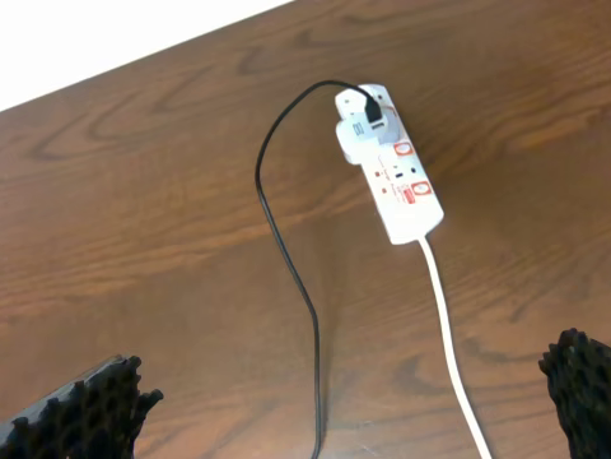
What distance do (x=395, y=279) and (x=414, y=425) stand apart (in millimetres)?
147

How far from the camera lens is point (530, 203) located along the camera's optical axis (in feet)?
1.48

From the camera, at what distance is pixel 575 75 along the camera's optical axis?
1.600 ft

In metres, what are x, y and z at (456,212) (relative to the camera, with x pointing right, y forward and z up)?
(0.173, 0.465, 0.020)

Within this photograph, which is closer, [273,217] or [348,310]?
[348,310]

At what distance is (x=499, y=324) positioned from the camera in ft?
1.36

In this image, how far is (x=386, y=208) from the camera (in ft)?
1.51

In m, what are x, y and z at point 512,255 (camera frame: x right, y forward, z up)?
(0.225, 0.435, -0.028)

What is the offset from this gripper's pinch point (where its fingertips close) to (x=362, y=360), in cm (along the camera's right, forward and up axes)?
(5.5, 34.0, -10.4)

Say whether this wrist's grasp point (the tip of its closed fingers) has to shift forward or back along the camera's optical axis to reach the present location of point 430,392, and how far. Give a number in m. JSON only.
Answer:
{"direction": "forward", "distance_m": 0.315}

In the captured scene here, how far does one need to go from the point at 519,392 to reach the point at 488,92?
1.154ft

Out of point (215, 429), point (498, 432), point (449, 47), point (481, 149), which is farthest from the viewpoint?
point (449, 47)

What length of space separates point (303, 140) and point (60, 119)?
38.2 centimetres

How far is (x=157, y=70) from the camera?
0.63m

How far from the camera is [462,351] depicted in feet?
1.36

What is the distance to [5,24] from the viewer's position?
1.813ft

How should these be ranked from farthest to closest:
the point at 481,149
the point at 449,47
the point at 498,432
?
the point at 449,47
the point at 481,149
the point at 498,432

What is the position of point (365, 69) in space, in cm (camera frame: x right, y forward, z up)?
(8.2, 55.4, 21.6)

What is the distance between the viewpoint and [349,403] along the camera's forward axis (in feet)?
1.39

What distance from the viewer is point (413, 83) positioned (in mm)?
533

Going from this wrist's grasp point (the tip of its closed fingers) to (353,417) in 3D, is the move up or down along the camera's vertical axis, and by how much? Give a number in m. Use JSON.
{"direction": "down", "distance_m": 0.157}

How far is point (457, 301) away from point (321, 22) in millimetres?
434

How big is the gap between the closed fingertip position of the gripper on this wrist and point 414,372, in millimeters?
359

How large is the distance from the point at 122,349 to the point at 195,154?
26.0cm

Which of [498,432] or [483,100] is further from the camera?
[483,100]

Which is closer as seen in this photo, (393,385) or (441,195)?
(393,385)

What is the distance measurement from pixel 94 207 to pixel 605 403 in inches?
23.97
